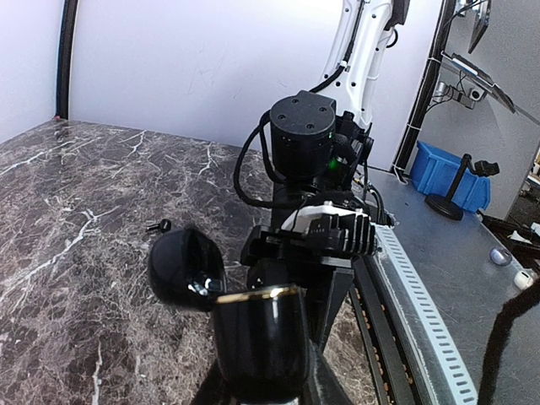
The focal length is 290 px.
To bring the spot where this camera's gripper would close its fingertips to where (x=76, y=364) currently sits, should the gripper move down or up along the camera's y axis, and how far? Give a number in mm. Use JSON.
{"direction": "down", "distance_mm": 72}

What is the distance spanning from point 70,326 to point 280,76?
0.68 meters

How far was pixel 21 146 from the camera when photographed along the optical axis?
18.02 inches

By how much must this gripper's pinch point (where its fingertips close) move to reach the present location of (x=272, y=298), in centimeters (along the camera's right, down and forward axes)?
(-0.1, -3.5, -3.6)

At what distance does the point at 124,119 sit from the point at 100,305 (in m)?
0.66

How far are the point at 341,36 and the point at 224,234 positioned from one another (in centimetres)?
29.3

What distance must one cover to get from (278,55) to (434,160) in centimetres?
47.9

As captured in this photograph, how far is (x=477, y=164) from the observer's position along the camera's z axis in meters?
0.51

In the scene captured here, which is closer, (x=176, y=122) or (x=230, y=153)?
(x=230, y=153)

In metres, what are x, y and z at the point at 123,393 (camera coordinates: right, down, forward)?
(-0.041, 0.055, 0.065)

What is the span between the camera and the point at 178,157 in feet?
1.85

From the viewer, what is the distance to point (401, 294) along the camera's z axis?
0.33m

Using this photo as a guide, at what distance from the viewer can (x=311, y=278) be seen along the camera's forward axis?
0.24 meters

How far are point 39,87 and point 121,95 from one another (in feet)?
0.81

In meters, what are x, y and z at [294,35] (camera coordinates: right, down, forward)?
(0.076, -0.414, 0.630)

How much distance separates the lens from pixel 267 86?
0.69 metres

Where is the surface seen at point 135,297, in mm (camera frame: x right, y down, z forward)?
(-122, 89, 249)

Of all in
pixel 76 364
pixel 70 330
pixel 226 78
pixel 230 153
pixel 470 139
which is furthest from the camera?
pixel 470 139

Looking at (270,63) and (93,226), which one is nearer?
(93,226)

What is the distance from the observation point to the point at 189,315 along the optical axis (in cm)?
24.9

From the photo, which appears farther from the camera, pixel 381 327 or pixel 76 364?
pixel 381 327

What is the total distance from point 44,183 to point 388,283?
20.86 inches

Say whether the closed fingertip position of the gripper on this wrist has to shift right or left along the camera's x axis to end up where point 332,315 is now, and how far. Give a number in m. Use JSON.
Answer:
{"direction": "right", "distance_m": 0.056}

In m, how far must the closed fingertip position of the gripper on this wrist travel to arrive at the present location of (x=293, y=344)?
0.04

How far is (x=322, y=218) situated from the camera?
0.614 ft

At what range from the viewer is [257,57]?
25.97 inches

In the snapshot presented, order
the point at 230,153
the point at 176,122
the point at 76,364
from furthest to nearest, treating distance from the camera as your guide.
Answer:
1. the point at 176,122
2. the point at 230,153
3. the point at 76,364
